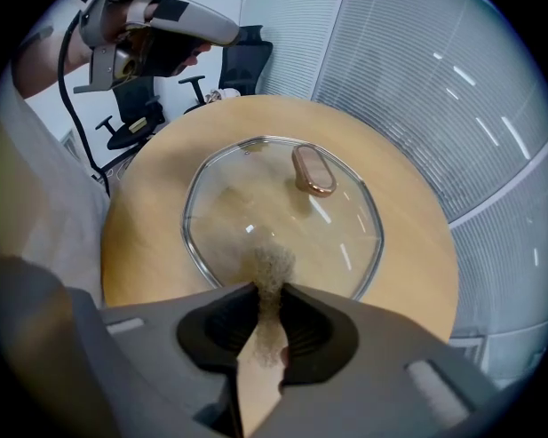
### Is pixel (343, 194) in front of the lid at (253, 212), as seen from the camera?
no

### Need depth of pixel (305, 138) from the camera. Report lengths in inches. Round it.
That's 11 in.

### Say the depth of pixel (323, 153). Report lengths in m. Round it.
It's 0.26 m away.

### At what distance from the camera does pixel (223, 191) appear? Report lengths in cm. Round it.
I'd estimate 18 cm.

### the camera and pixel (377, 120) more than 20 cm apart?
yes

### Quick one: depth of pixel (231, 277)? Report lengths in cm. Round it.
The depth is 13 cm.

